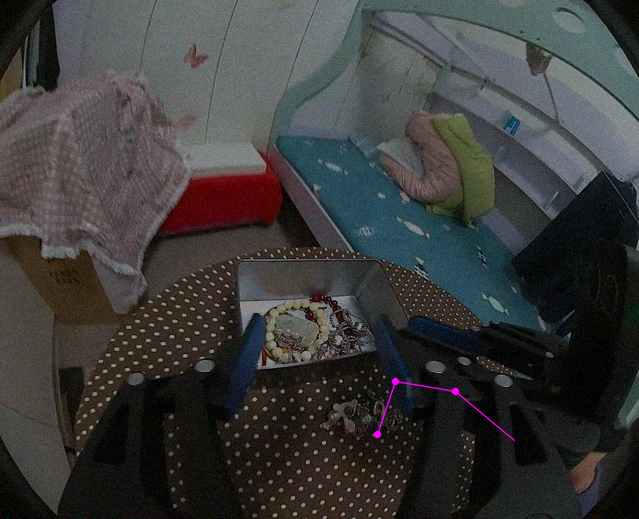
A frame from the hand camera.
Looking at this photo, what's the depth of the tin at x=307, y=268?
Roughly 22.9 cm
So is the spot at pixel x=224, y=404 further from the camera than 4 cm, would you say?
Yes
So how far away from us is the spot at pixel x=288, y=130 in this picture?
Roughly 131.7 cm
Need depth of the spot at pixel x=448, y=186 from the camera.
Roughly 109.8 cm
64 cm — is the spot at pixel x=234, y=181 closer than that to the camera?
No
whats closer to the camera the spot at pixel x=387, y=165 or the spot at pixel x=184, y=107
The spot at pixel x=184, y=107
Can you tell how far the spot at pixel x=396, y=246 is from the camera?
Roughly 89.3 cm
